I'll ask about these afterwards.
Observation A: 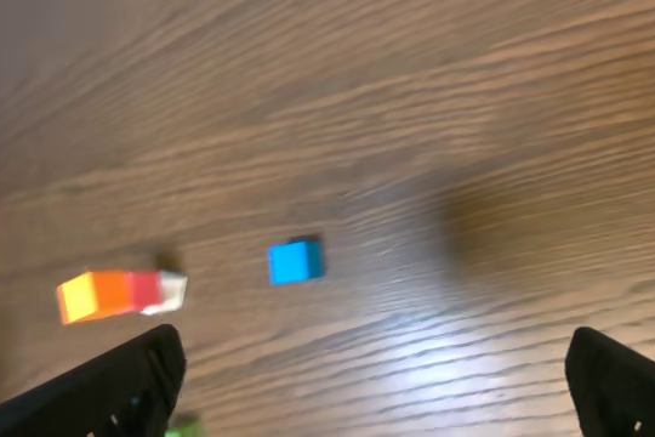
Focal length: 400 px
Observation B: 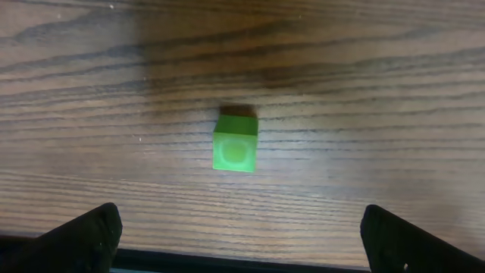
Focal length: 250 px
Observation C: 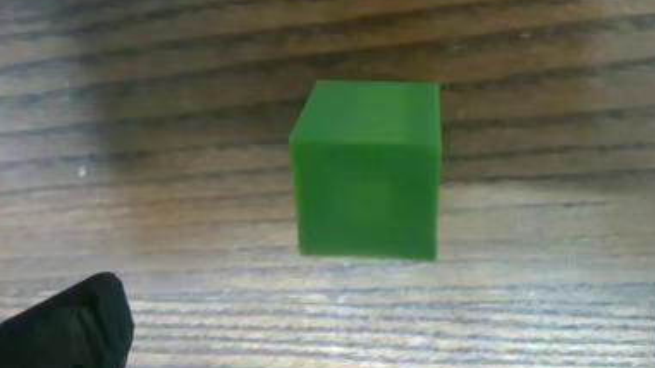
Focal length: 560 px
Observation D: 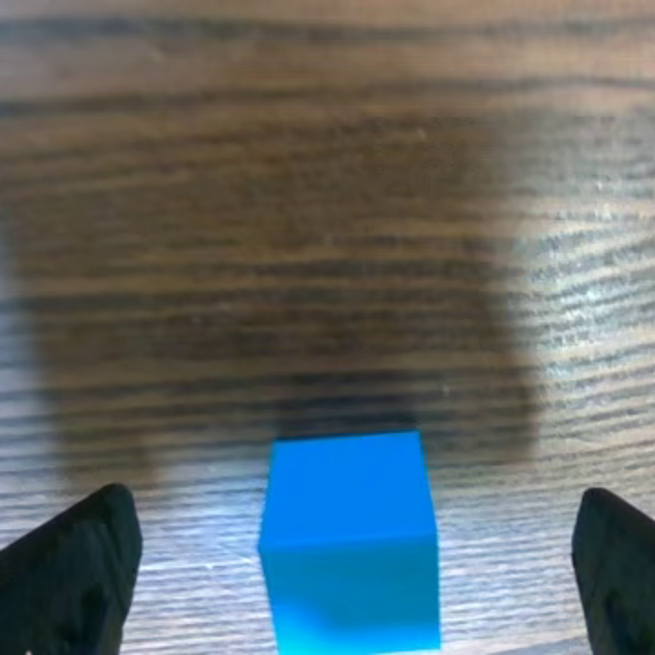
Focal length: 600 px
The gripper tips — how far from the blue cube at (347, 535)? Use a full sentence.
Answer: Measured from the fingertips, the blue cube at (347, 535) is 1.5 centimeters away.
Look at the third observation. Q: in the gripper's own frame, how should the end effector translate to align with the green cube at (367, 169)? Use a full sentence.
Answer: Aligning the claw with the green cube at (367, 169) in the gripper's own frame takes 0.6 centimeters left and 2.2 centimeters up.
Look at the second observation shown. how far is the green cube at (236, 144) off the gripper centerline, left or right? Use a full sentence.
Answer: With respect to the gripper tips, the lateral displacement of the green cube at (236, 144) is 0.4 centimeters left.
